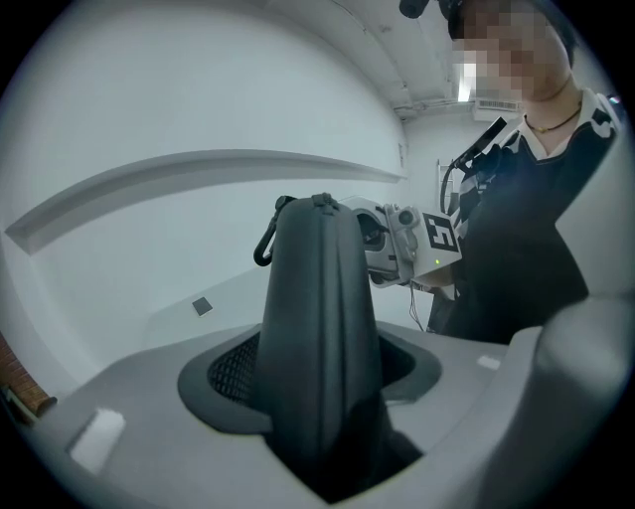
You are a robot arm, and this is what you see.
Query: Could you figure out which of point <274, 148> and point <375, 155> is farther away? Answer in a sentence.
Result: Depth comparison of point <274, 148> and point <375, 155>: the farther is point <375, 155>.
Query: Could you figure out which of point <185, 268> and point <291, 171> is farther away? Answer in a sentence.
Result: Depth comparison of point <185, 268> and point <291, 171>: the farther is point <291, 171>.
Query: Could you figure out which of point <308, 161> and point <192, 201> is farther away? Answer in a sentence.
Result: Depth comparison of point <308, 161> and point <192, 201>: the farther is point <308, 161>.
